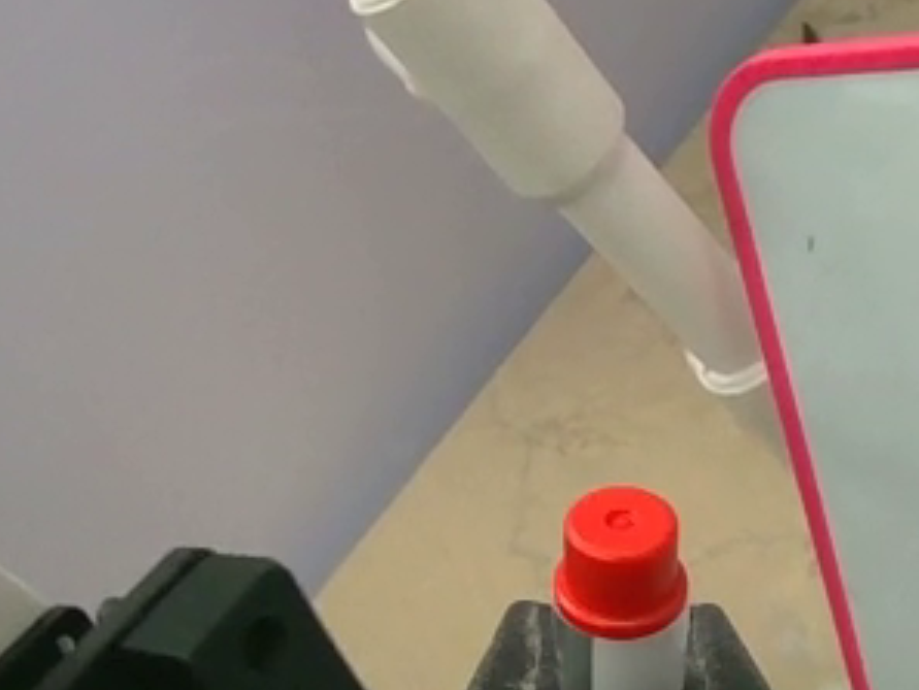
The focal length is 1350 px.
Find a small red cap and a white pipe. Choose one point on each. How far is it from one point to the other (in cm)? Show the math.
Small red cap: at (617, 570), depth ≈ 10.2 cm
White pipe: at (481, 51), depth ≈ 29.1 cm
Offset across the image ≈ 10.6 cm
Depth offset = 29.1 - 10.2 = 18.9 cm
Total distance = √(offset across the image² + depth offset²) = √(10.6² + 18.9²) = 21.7 cm
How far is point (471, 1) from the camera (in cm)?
28.5
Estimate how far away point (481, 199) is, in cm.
75.8
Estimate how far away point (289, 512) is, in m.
0.74
